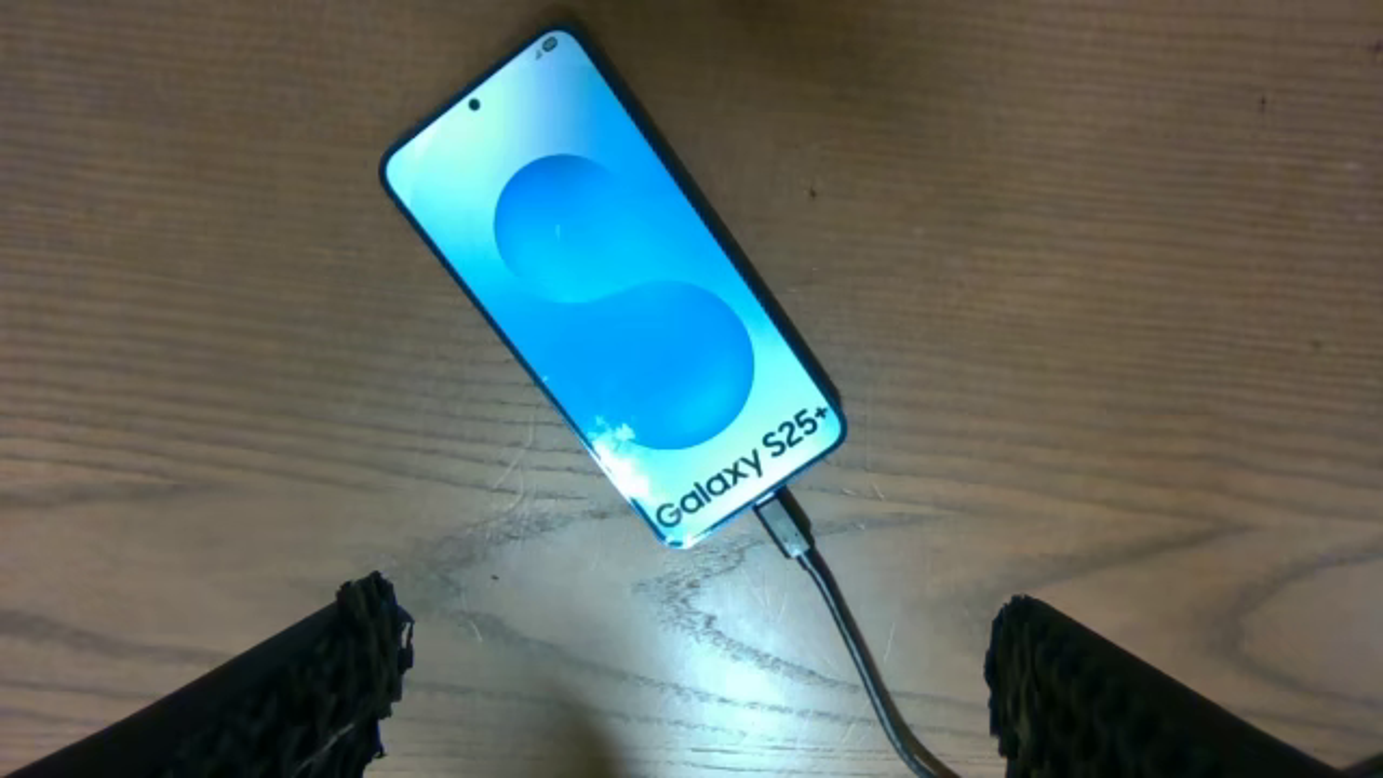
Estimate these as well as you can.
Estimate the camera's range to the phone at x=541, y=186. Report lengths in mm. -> 212 mm
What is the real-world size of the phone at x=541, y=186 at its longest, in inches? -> 6.1 in
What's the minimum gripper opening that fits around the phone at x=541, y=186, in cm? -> 7.5 cm
